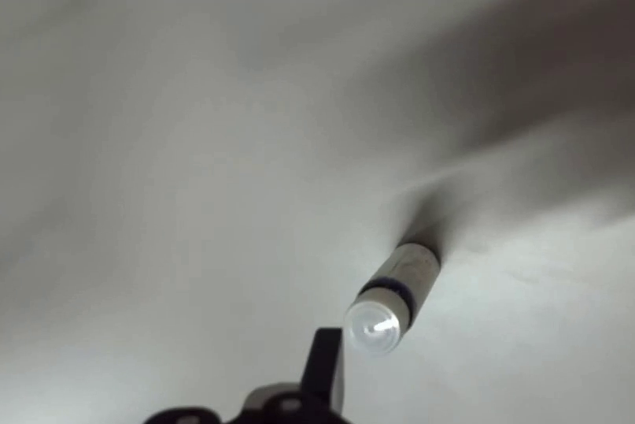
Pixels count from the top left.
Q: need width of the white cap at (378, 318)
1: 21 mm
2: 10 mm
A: 1
